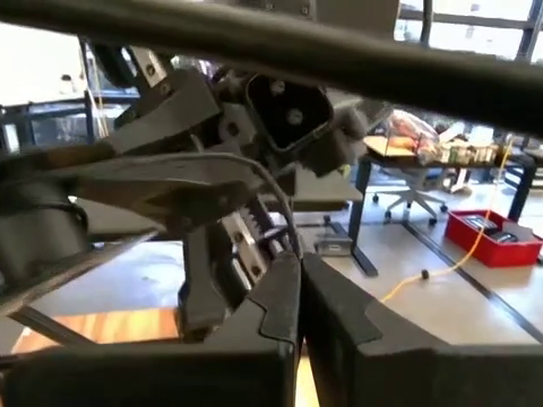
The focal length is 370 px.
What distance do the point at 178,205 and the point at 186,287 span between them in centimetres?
50.7

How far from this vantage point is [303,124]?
7.16 inches

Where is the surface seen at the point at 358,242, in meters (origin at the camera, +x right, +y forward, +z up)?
(0.653, 2.773, -0.294)

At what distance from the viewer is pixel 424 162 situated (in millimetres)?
2129

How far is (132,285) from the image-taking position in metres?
2.098

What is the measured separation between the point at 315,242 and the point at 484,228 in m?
1.257

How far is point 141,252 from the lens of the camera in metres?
2.426

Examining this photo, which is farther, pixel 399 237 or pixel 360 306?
pixel 399 237

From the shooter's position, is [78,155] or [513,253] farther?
[513,253]

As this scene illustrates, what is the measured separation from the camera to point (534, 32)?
3589 mm

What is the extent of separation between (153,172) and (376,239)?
2.855 meters

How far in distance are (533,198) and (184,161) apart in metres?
4.586

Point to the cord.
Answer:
(291,218)

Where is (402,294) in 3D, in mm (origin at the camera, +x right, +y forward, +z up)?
(792, 2225, -552)

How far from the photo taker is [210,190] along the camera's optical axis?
0.540 feet

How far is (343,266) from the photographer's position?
2467 mm

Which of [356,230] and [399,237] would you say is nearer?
[356,230]

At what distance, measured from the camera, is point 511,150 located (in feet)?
7.698
